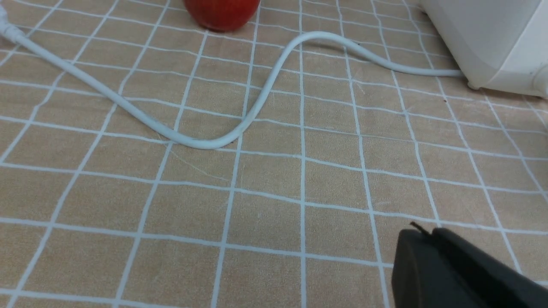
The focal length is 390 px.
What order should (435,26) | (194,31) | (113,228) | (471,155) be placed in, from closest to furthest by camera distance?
(113,228), (471,155), (194,31), (435,26)

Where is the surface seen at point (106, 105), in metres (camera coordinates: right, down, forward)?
(-0.128, -0.040, 0.292)

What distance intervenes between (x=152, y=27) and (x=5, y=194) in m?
0.21

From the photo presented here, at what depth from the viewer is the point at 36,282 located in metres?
0.20

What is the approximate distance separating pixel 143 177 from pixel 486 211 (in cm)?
24.5

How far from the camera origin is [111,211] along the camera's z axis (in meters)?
0.23

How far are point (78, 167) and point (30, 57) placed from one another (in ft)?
0.44

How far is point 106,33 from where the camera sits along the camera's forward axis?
357 mm

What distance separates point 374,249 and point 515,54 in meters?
0.23

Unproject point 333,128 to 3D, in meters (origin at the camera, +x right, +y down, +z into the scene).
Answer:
(0.047, -0.026, 0.321)

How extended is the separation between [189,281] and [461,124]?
27.8 centimetres

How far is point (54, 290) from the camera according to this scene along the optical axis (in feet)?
0.64

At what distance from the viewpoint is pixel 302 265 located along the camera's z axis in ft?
0.75

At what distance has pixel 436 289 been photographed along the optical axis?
85 millimetres

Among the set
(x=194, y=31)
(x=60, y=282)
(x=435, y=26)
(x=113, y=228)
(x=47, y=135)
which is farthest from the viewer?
(x=435, y=26)

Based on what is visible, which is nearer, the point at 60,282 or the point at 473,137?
the point at 60,282

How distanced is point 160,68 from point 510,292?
1.023 ft

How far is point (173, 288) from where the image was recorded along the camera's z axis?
207 millimetres

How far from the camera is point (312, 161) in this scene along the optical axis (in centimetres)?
28.9

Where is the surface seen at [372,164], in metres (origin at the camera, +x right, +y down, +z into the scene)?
(0.075, 0.004, 0.299)

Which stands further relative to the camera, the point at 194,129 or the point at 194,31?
the point at 194,31

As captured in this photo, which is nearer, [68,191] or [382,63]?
[68,191]

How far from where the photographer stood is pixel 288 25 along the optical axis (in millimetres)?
427
